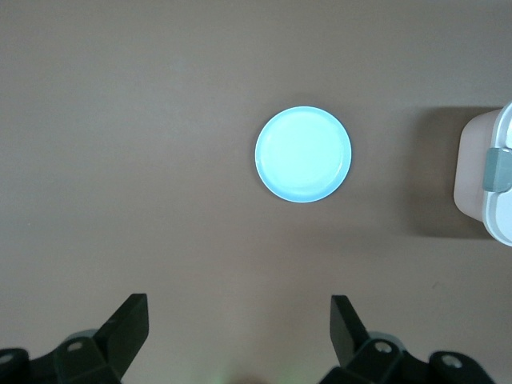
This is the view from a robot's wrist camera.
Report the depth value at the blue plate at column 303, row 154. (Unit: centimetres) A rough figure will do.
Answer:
Close to 61 cm.
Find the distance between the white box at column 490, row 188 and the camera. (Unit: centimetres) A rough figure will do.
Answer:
I'd say 46 cm.
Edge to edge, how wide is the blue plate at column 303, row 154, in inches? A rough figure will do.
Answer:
Something like 7 in.
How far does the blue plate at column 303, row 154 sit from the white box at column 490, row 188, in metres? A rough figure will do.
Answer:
Looks like 0.31 m.
